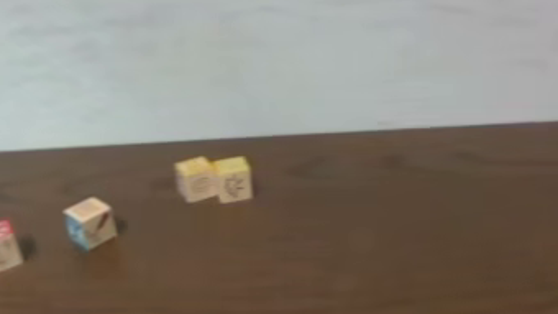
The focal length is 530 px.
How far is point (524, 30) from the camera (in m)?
0.522
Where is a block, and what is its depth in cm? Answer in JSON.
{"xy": [91, 214], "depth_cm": 43.8}
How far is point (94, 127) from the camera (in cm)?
62.6
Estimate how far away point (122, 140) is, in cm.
63.1
